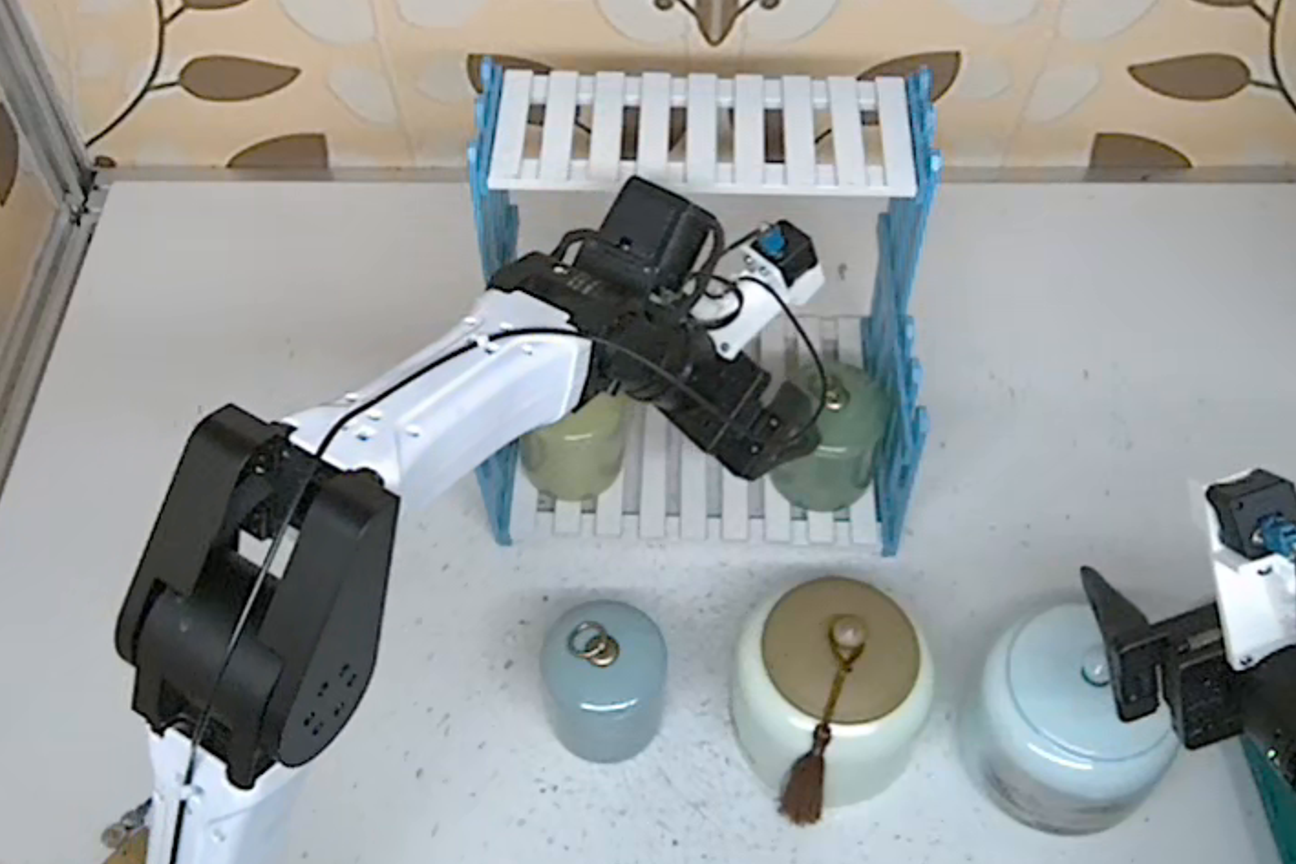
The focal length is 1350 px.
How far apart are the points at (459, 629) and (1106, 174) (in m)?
0.73
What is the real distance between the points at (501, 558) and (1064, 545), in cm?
41.7
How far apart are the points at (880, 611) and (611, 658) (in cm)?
17.2
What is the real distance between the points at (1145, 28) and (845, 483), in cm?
48.3
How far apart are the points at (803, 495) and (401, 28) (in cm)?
51.7
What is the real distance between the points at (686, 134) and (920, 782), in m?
0.57
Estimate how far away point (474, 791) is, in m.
0.88
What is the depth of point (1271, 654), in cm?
62.4
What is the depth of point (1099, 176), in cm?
126.1
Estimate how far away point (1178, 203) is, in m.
1.22
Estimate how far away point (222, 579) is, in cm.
56.6
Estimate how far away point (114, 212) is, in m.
1.23
